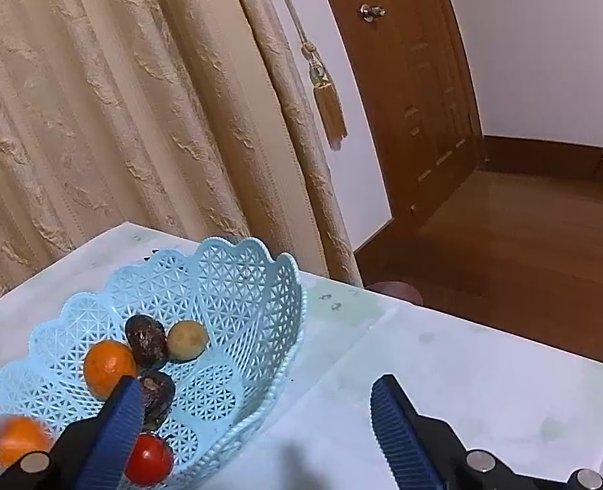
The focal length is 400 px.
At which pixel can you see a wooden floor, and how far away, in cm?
[585, 269], 123.6 cm

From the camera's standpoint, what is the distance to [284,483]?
15.8 centimetres

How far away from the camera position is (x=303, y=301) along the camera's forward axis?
0.584 feet

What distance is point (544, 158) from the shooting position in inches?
75.06

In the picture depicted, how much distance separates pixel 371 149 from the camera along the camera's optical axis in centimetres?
144.8

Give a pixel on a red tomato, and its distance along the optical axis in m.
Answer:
(148,457), 0.160 m

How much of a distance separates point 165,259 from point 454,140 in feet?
6.34

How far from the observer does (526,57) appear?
169.2 centimetres

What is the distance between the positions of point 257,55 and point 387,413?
0.92 meters

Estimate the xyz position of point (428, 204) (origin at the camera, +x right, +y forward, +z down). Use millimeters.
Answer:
(590, 1793, -193)

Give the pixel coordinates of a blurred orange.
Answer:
(17, 439)

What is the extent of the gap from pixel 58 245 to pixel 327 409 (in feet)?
2.17

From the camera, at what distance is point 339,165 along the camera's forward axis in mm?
1331

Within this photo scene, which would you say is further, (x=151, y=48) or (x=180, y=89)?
(x=180, y=89)

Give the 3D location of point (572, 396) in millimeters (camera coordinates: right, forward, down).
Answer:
(131, 148, 66)

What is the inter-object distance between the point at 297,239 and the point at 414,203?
33.99 inches

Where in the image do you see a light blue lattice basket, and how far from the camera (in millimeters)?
[251, 309], 251 millimeters

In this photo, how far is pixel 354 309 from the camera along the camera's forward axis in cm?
25.5

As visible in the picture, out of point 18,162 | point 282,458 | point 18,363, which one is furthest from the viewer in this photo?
point 18,162

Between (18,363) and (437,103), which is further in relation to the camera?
(437,103)

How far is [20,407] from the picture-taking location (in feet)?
0.64
